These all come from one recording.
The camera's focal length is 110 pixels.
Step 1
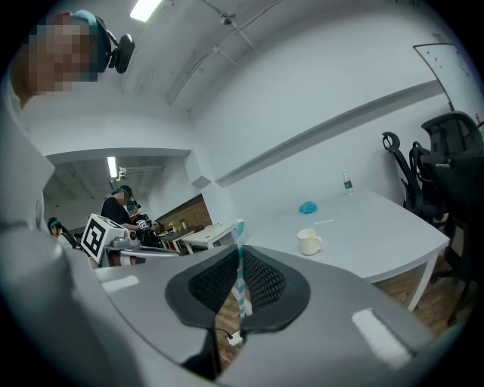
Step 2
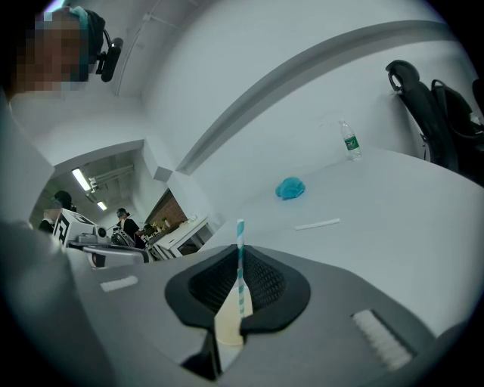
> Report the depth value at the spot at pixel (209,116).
0.88 metres
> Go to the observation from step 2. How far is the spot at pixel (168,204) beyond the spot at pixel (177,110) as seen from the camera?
1.29 metres
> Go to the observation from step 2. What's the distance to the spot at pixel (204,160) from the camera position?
1.26 metres
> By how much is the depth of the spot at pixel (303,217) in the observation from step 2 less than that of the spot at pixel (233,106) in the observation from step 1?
1.05 metres
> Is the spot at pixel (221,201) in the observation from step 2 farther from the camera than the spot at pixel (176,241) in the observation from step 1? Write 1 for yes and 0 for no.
0
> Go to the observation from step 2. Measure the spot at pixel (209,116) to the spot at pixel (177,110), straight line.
0.50 metres
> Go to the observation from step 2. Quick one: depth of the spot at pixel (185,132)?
1.06 metres
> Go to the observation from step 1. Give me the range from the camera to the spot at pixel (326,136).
1.03 metres
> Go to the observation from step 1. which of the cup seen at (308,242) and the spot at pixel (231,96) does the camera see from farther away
the spot at pixel (231,96)
